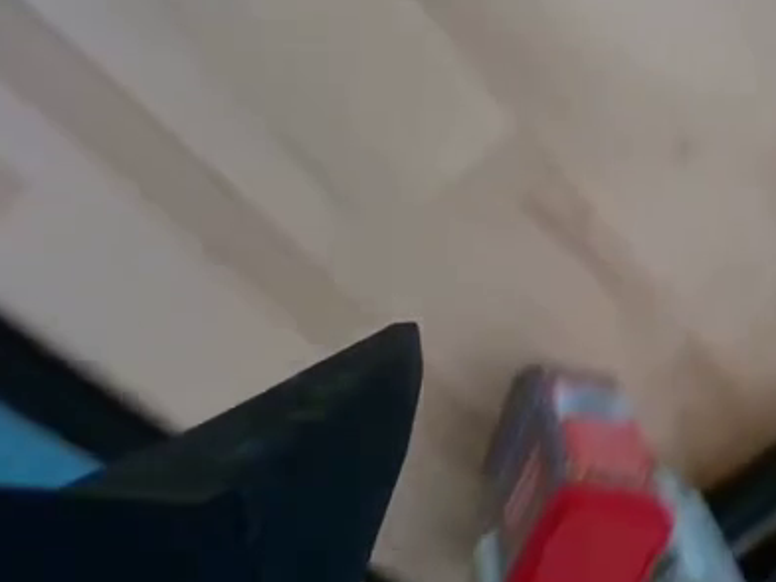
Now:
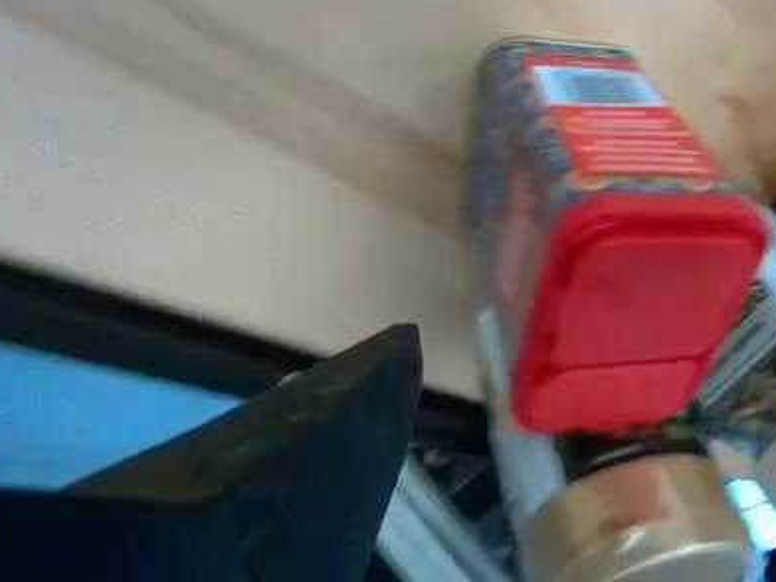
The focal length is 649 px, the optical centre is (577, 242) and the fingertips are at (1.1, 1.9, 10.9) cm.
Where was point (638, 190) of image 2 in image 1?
[603, 480]
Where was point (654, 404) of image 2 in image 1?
out of view
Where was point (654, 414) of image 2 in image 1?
out of view
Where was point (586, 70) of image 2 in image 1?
[586, 389]
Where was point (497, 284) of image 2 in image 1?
[504, 517]
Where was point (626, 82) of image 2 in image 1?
[609, 400]
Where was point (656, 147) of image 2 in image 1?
[619, 451]
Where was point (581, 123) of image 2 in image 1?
[577, 429]
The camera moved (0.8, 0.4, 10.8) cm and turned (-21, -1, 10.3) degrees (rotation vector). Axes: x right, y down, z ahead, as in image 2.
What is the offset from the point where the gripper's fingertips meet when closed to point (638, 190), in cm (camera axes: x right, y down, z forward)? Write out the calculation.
Match in image 1: (603, 480)
Lens distortion: small, but the parallax is too slight for a reliable depth
Depth by eye ≈ 13.2 cm
Right of the camera = (x - centre x) · depth / focal length = (638 - 577) · 13.2 / 649 = 1.2 cm
Down from the camera = (y - centre y) · depth / focal length = (190 - 242) · 13.2 / 649 = -1.1 cm
From the fingertips = (right, down, depth) - fingertips = (1.2, -1.1, 13.2) - (1.1, 1.9, 10.9) = (0.1, -3.0, 2.3) cm
Between the fingers? no
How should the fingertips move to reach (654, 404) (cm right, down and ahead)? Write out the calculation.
Match in image 1: out of view, so can't triangulate
Depth by eye ≈ 16.8 cm
Right of the camera = (x - centre x) · depth / focal length = (654 - 577) · 16.8 / 649 = 2.0 cm
Down from the camera = (y - centre y) · depth / focal length = (404 - 242) · 16.8 / 649 = 4.2 cm
From the fingertips = (right, down, depth) - fingertips = (2.0, 4.2, 16.8) - (1.1, 1.9, 10.9) = (0.9, 2.3, 5.9) cm
Between the fingers? no
